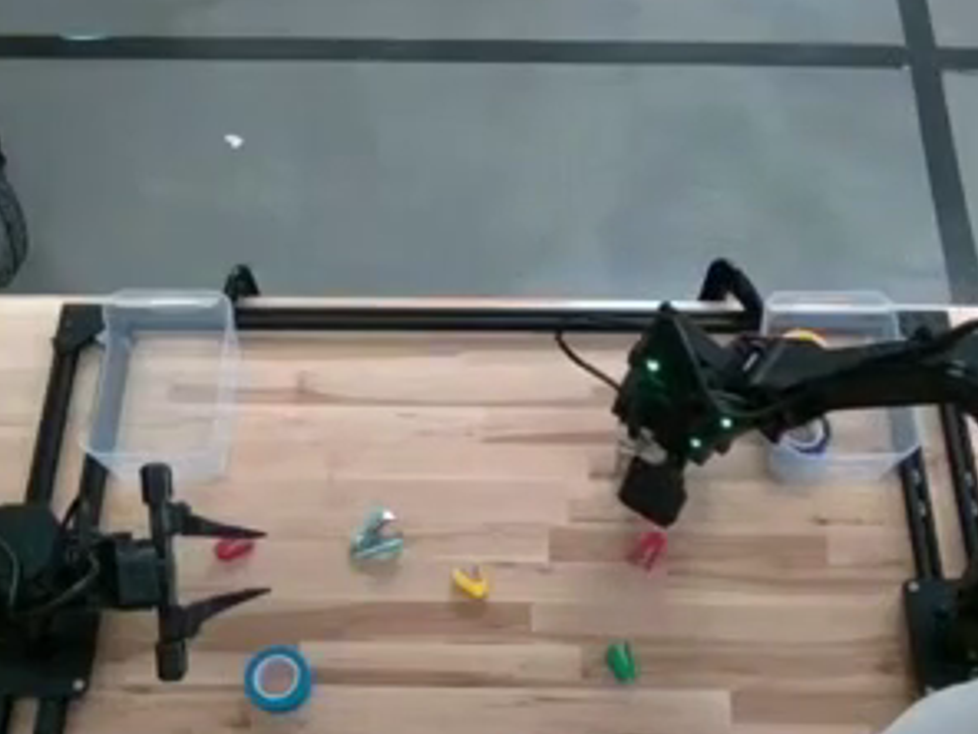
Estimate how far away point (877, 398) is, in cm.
80.8
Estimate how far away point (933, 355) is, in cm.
75.6
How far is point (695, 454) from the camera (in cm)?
103.6
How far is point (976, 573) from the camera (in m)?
0.910
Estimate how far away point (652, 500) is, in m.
1.015
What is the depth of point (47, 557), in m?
0.787
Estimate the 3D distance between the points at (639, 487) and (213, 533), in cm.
40.0
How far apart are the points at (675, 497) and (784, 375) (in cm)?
20.0
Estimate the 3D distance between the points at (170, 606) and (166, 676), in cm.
6.1
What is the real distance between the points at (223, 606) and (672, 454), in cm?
45.4
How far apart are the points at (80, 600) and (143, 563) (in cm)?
8.4
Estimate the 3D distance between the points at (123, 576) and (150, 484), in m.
0.091
